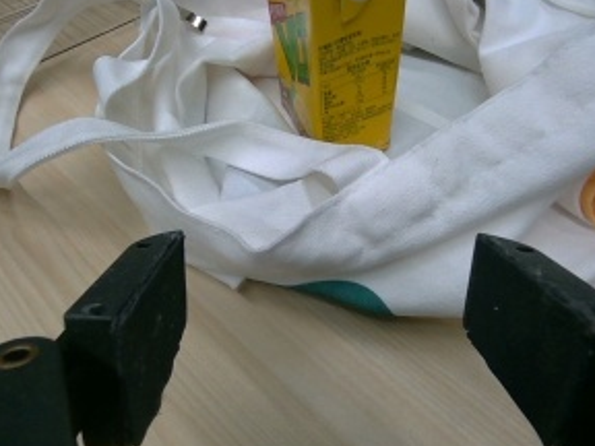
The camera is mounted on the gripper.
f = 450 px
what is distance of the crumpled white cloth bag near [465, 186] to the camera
About 0.168 m.
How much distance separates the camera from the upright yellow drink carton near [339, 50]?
Estimated at 0.185 m.
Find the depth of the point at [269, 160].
The depth is 0.202 m.
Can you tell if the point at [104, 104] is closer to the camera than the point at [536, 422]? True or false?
False.
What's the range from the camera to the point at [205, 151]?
The depth is 0.208 m.
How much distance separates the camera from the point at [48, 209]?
It's roughly 0.225 m from the lens.
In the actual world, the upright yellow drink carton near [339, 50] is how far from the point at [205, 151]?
My estimate is 0.074 m.
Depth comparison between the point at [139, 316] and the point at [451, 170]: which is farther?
It would be the point at [451, 170].
